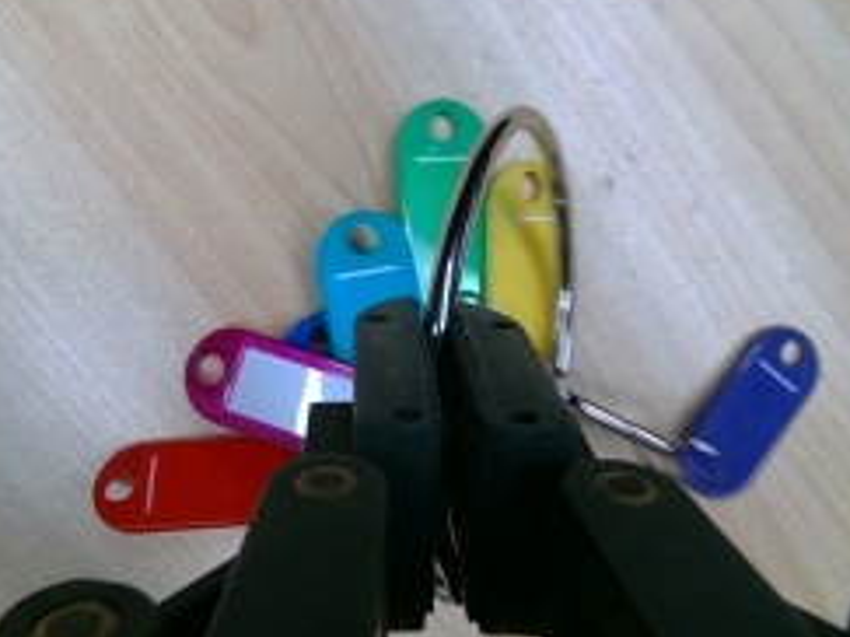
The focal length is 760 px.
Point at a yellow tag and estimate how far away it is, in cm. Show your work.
Pixel: (522, 267)
Endpoints: (487, 260), (557, 260)
Apparent span = 557 - 487 = 70 px
Physical span ≈ 1.6 cm
Depth = focal length × physical span / apparent span = 760 × 1.6 / 70 = 17.4 cm
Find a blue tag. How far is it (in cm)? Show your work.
Pixel: (764, 390)
Endpoints: (717, 389), (782, 436)
Apparent span = √((782 - 717)² + (436 - 389)²) = 80 px
Physical span ≈ 2.1 cm
Depth = focal length × physical span / apparent span = 760 × 2.1 / 80 = 19.9 cm
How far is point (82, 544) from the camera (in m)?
0.176
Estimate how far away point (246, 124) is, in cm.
16.5
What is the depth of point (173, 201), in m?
0.166
